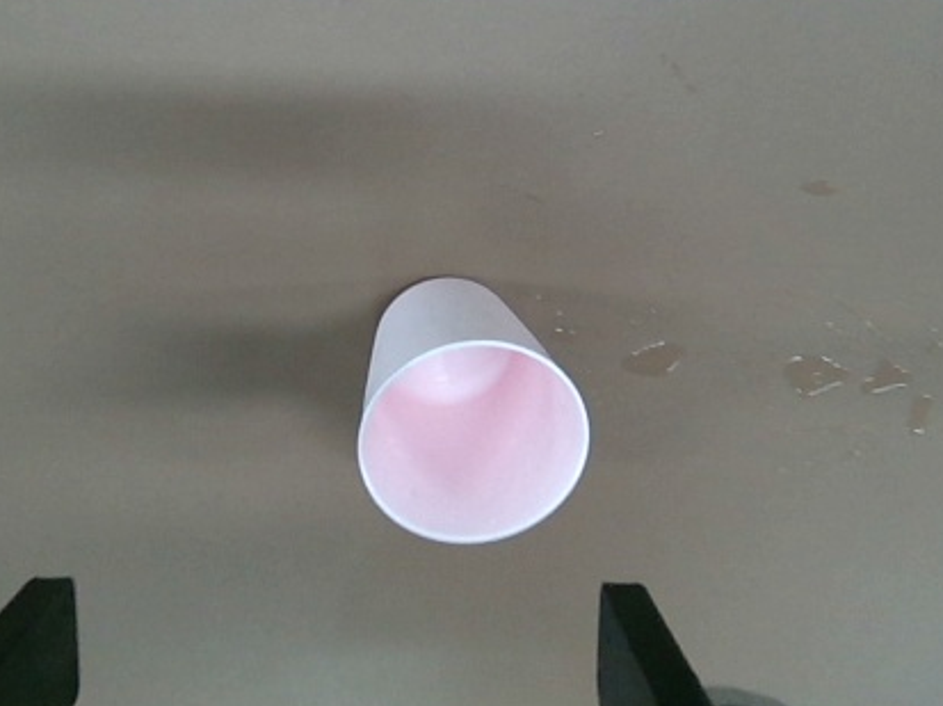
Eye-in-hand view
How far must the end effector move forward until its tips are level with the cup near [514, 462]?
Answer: The gripper's remaining advance to be level with the cup near [514, 462] is 16.1 centimeters.
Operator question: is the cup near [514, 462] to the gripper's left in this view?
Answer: no
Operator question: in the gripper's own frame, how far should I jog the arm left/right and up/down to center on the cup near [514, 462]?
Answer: In the tool frame, pointing the fingers straight at the cup near [514, 462] calls for a shift of 5.3 centimeters to the right and 2.3 centimeters down.
